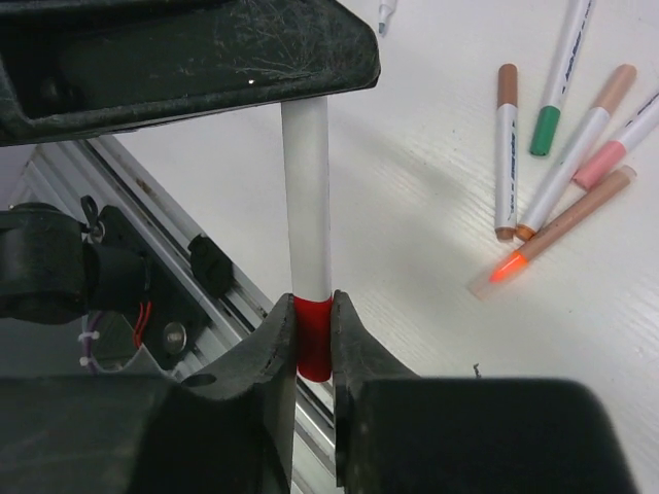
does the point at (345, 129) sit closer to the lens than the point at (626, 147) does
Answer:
no
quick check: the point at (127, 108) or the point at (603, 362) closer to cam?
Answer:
the point at (127, 108)
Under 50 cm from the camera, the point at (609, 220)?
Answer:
yes
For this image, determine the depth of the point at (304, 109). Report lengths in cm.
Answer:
10.6 cm
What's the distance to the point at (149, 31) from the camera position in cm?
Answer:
9.0 cm
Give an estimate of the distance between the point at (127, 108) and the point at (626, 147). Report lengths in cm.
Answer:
27.4 cm
